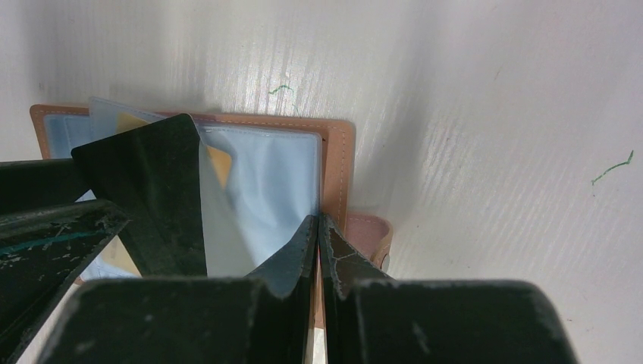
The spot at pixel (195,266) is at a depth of 6 in.
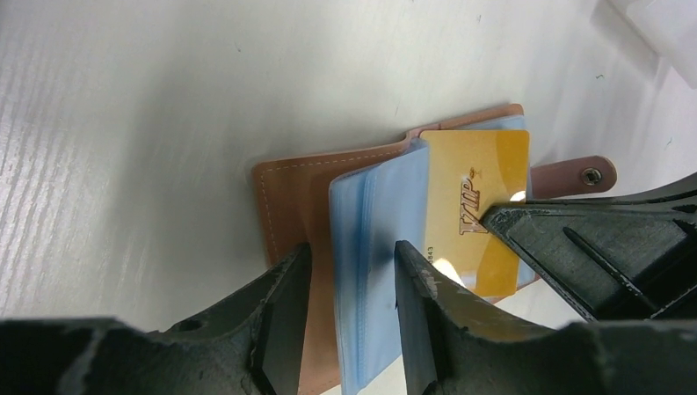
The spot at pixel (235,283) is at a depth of 6 in.
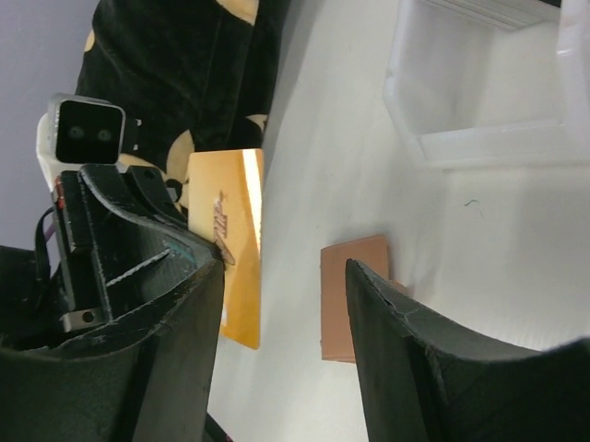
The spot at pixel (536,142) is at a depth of 9 in.
